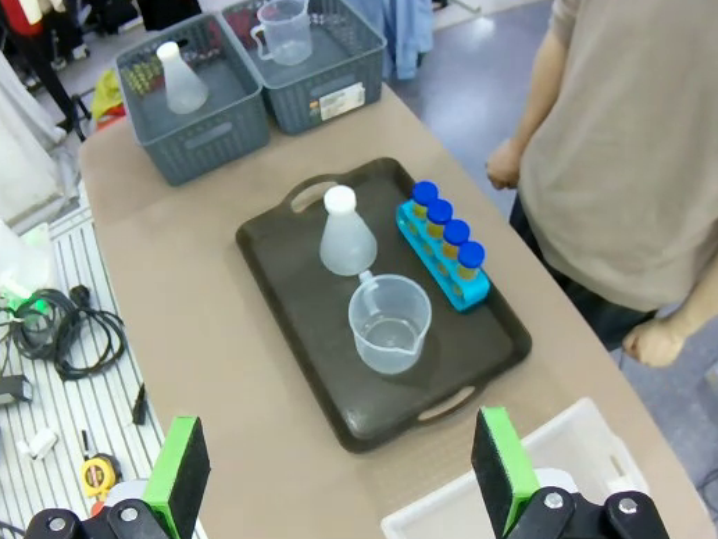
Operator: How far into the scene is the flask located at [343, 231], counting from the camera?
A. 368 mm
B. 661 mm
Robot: B.
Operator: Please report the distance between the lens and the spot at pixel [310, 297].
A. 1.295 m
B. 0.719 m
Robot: B.
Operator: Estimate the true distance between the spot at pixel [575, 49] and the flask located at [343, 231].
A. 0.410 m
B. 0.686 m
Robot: A.
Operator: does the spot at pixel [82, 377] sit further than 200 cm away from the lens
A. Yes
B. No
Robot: B.
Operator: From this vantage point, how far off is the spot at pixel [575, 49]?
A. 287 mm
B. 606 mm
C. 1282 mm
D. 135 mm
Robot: B.
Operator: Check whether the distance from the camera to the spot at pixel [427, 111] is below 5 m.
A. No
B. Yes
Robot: B.
